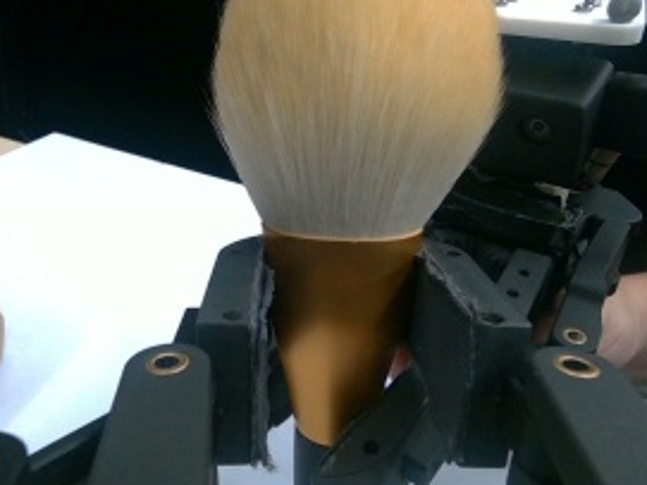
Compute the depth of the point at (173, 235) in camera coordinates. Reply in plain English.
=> Looking through the camera, the point at (173, 235) is about 41.8 cm away.
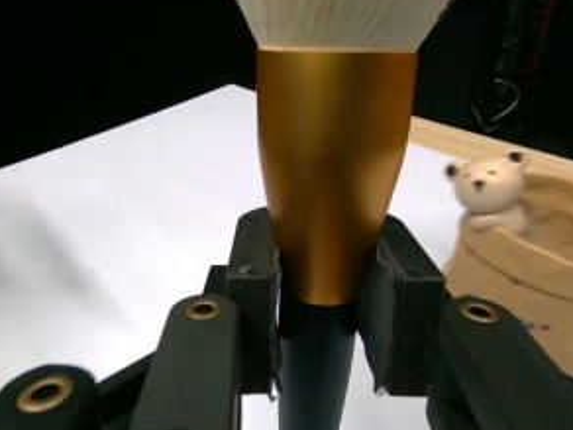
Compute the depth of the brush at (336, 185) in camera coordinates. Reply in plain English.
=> Looking through the camera, the brush at (336, 185) is about 7.2 cm away.
